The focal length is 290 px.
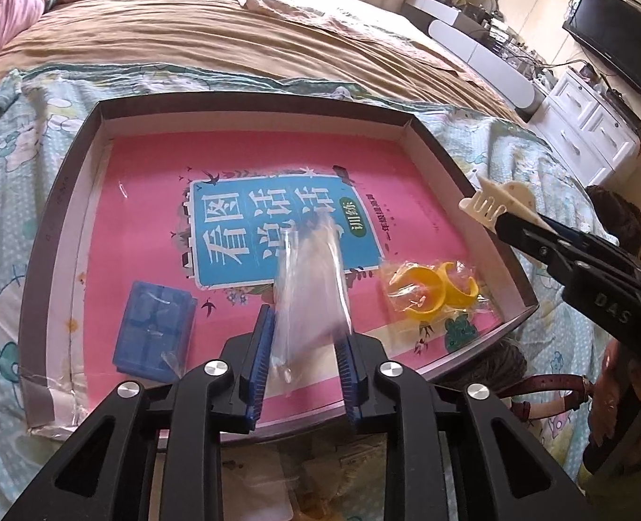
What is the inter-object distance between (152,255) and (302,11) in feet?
2.297

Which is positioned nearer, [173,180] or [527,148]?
[173,180]

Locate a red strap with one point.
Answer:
[557, 385]

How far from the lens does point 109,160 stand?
6.52 inches

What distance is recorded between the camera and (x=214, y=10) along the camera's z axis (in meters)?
0.440

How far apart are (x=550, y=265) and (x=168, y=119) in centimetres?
28.1

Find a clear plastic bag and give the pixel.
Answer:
(310,284)

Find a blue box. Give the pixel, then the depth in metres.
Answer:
(155, 331), 0.103 metres

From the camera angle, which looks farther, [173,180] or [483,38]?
[483,38]

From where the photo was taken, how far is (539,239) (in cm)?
12.7

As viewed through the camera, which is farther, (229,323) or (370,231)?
(370,231)

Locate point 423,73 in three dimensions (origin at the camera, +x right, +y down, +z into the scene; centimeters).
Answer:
(22.7, -39.1, 49.6)

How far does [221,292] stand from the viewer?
0.146 m

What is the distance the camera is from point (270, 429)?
92 millimetres

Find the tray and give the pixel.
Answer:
[44, 237]

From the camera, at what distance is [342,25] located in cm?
52.2

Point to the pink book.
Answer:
[152,209]

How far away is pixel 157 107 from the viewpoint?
17.5 centimetres

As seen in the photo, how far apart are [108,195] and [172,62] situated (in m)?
0.249

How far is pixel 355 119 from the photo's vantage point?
251mm

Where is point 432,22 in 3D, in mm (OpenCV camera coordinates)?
(922, -1834, 1569)

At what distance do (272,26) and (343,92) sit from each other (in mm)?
321
